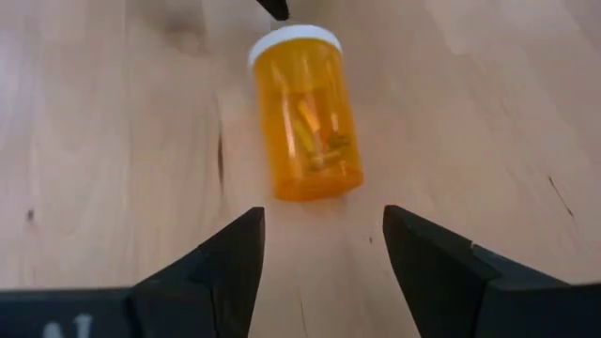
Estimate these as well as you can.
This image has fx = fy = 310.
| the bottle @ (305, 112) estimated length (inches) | 3 |
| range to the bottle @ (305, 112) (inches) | 5 |
